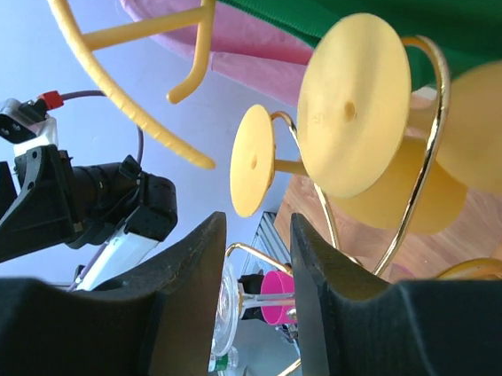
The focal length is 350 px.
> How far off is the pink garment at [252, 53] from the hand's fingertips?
391 millimetres
